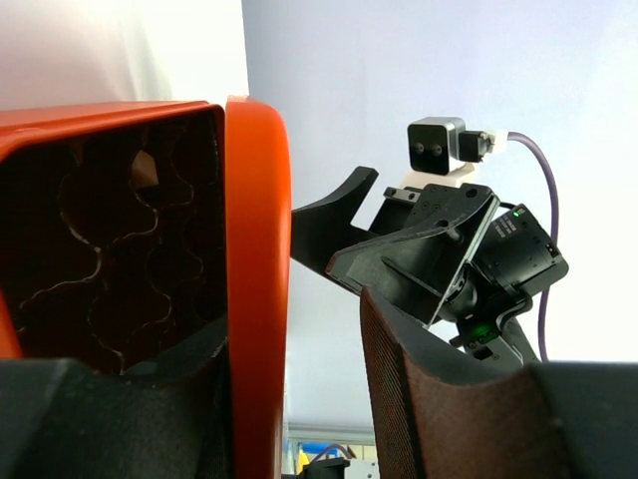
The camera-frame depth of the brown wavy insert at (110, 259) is 14 centimetres.
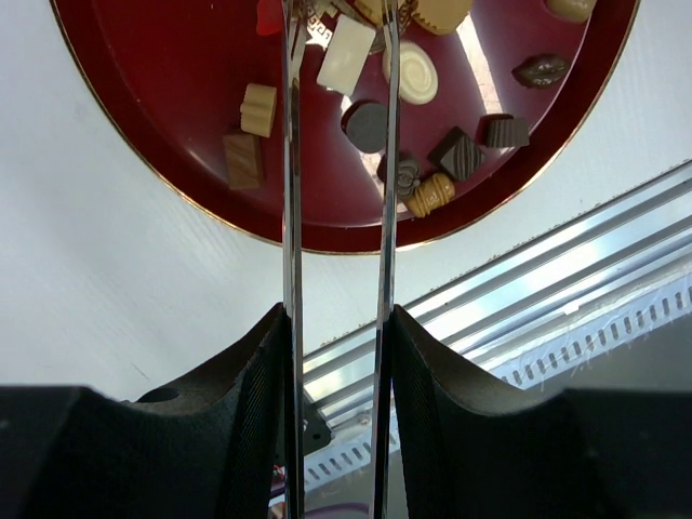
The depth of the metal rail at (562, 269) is 32 centimetres.
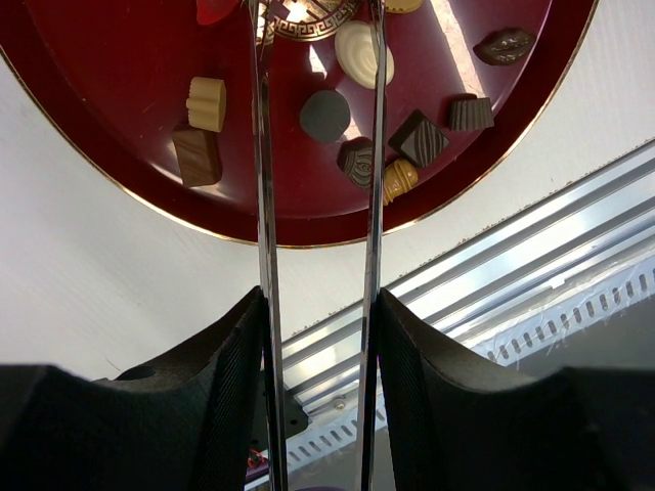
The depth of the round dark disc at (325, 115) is 22 centimetres.
